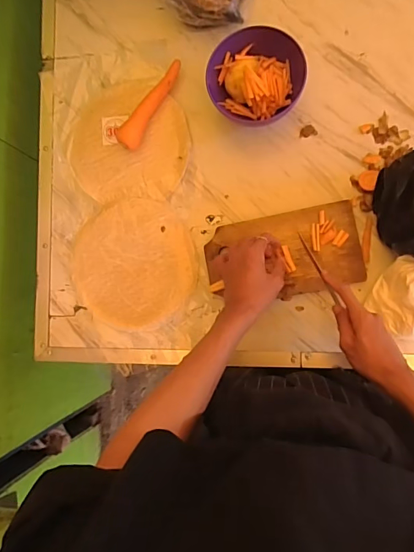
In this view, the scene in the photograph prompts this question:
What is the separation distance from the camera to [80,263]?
734 mm

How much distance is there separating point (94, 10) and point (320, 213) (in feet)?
1.828

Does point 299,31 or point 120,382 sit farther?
point 120,382

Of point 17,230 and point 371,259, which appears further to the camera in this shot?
point 17,230

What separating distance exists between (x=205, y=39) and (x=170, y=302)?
0.462m

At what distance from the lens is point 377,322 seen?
0.561 meters

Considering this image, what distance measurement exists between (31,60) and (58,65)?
0.159m

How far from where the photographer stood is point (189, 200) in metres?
0.705

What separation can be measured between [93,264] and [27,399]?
0.368m

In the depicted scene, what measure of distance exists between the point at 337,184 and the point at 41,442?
0.898 meters

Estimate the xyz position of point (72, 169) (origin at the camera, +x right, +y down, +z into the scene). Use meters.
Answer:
(-0.240, -0.190, 0.745)

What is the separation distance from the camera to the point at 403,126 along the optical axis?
0.669 m

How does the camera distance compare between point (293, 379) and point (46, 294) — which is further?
point (46, 294)

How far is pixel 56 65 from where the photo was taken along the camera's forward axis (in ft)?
2.507

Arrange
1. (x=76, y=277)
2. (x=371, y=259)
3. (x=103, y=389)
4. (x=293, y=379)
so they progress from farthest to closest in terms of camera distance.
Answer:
(x=103, y=389) → (x=76, y=277) → (x=371, y=259) → (x=293, y=379)

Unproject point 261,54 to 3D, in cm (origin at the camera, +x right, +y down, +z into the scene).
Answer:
(8.9, -35.8, 67.4)

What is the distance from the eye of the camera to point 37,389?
2.999ft

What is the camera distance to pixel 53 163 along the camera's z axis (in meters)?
0.754

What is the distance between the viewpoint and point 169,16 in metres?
0.732

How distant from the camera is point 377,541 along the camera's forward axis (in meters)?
0.269

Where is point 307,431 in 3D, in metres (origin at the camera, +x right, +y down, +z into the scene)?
(0.097, 0.150, 0.403)

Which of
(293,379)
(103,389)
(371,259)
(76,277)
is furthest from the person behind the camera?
(103,389)

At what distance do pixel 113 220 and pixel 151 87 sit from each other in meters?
0.250
